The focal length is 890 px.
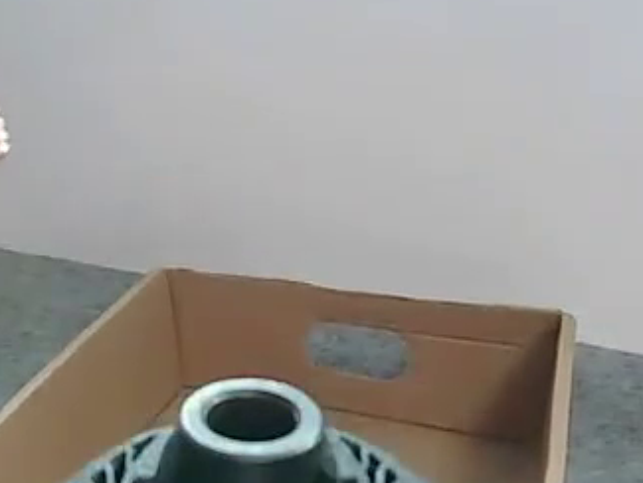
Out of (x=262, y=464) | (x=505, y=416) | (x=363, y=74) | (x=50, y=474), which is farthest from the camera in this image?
(x=363, y=74)

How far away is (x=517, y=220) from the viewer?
452 millimetres

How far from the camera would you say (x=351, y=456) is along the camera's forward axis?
0.12 metres

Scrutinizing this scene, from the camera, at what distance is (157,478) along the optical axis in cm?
11.1

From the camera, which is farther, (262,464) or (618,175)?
(618,175)

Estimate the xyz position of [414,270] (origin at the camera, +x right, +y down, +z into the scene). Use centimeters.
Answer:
(5.1, 1.6, 48.8)

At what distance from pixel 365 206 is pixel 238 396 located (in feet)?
1.22

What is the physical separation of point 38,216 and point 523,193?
31.8 cm

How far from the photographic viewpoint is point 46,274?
573mm

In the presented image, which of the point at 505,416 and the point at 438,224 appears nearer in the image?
the point at 505,416

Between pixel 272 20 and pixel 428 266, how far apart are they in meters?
0.15

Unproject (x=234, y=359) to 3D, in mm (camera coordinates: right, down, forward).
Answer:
(-41, 55, 419)

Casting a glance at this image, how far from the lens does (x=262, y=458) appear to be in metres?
0.11

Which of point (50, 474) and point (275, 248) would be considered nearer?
point (50, 474)

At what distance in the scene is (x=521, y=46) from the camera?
16.44 inches

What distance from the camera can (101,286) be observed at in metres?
0.55

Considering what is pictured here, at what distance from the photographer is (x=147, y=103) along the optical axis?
51.7 cm

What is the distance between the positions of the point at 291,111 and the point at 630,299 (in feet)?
0.66

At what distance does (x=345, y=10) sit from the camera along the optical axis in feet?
1.46

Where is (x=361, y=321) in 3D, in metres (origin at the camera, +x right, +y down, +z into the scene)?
(0.017, 0.035, 0.390)

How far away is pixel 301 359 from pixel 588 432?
132 millimetres

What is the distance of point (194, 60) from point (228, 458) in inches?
16.12

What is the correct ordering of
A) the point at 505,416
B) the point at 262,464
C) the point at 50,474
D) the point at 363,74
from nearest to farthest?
the point at 262,464, the point at 50,474, the point at 505,416, the point at 363,74
